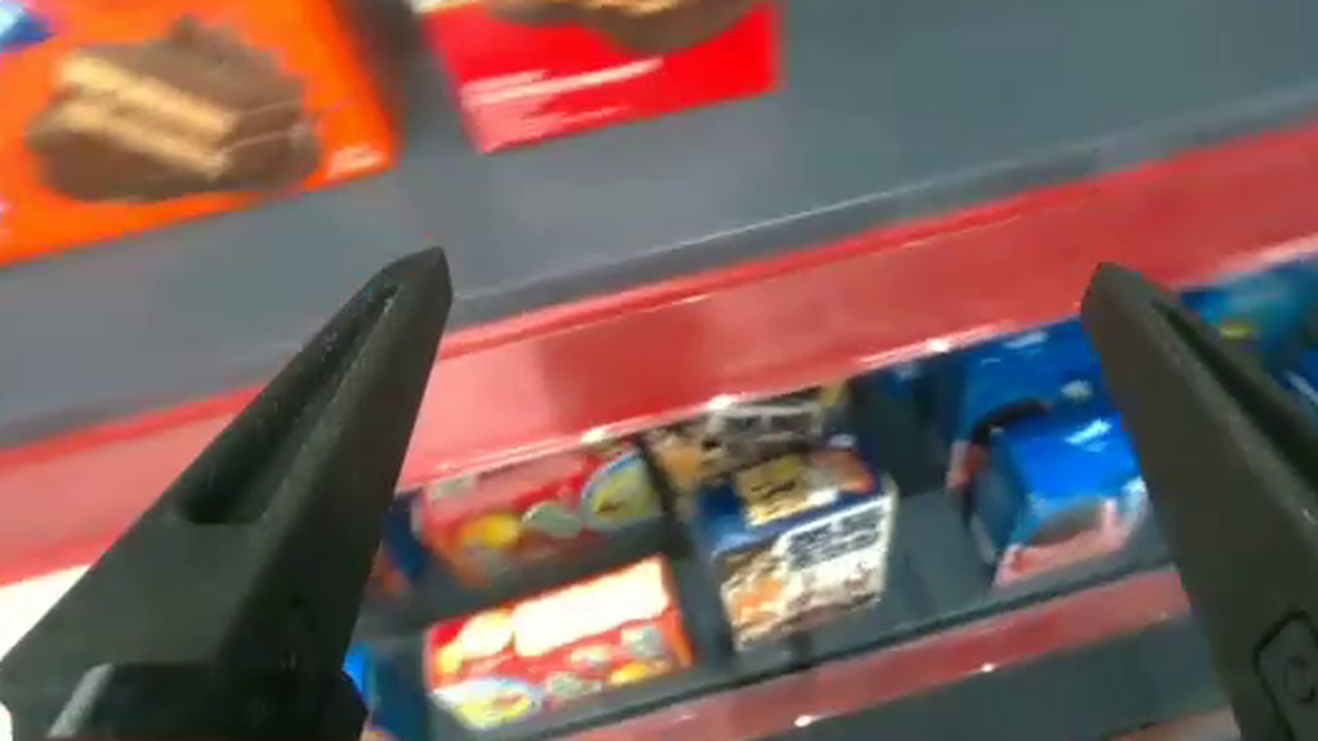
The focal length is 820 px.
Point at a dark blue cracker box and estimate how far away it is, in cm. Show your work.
Pixel: (797, 510)
Edge pixels: (713, 569), (895, 507)
Span in the image = √((895 - 713)² + (569 - 507)²) = 192 px
Actual span ≈ 10.9 cm
Distance from the camera = focal length × actual span / span in the image = 820 × 10.9 / 192 = 46.6 cm
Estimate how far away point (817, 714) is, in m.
0.54
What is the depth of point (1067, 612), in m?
0.56
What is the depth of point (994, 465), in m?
0.53
